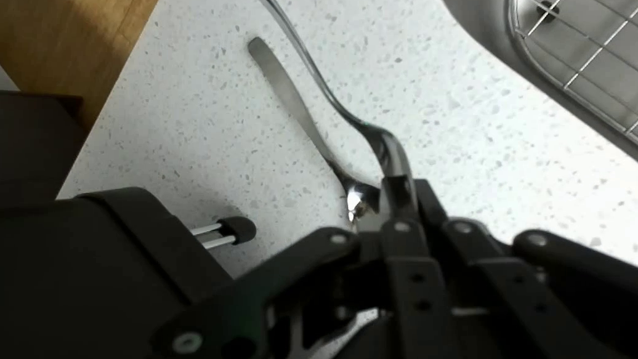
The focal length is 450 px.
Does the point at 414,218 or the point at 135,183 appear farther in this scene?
the point at 135,183

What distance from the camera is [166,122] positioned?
31.6 cm

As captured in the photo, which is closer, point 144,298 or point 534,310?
point 534,310

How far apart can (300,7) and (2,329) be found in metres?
0.207

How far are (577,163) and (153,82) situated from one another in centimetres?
26.8

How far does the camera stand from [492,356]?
3.35 inches

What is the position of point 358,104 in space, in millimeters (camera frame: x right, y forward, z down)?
(22, 249, -41)

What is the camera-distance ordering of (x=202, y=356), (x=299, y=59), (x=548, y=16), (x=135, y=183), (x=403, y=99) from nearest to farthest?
(x=202, y=356)
(x=403, y=99)
(x=299, y=59)
(x=135, y=183)
(x=548, y=16)

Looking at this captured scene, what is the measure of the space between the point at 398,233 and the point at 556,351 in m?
0.056

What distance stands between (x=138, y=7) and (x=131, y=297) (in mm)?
1657

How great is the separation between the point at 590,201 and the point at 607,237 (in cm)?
1.7

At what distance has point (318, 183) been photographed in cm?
26.5

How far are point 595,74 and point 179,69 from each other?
344 millimetres

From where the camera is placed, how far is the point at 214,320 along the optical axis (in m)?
0.092

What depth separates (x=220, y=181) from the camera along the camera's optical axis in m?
0.298

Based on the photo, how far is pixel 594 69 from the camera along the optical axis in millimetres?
386

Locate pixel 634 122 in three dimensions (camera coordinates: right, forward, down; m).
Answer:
(0.265, 0.376, -0.048)

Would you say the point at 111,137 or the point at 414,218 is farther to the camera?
the point at 111,137

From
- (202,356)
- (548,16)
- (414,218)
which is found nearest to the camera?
(202,356)

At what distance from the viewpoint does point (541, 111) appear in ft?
0.681

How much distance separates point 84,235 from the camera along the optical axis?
0.658ft

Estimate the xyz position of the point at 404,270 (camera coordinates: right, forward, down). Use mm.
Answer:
(19, 101, 20)

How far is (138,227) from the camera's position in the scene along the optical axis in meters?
0.218
